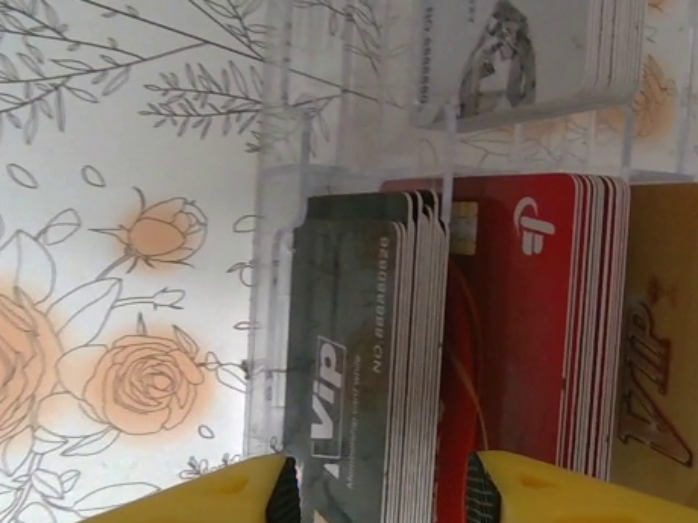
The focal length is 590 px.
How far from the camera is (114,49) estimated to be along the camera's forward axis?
14.8cm

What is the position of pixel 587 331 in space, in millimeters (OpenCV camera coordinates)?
(41, 12, 100)

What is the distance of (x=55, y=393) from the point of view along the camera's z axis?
0.15 metres

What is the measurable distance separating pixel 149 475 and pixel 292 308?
5.7cm

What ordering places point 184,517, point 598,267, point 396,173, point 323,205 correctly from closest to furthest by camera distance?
point 184,517
point 598,267
point 323,205
point 396,173

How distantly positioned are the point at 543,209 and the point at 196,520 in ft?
0.24

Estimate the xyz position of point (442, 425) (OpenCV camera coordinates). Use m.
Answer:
(0.019, 0.034, 0.123)

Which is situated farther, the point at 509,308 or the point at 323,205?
the point at 323,205

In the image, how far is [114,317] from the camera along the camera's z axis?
0.15 m

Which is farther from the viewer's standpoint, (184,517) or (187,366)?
(187,366)

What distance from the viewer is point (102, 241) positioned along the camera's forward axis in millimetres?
150

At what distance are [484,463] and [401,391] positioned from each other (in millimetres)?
32

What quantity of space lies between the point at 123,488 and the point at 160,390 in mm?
27

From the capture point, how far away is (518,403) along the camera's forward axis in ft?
0.35

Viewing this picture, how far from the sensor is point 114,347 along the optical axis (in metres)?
0.15

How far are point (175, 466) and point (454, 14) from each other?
14.4 centimetres

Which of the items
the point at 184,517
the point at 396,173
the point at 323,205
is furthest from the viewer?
the point at 396,173

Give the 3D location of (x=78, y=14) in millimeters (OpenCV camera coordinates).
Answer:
(-66, -60, 145)

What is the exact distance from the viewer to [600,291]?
100 mm

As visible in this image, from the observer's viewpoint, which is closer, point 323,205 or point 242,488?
point 242,488

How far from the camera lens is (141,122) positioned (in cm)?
15.1

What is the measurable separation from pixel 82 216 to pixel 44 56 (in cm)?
3.9

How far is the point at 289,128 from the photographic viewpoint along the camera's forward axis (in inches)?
6.33
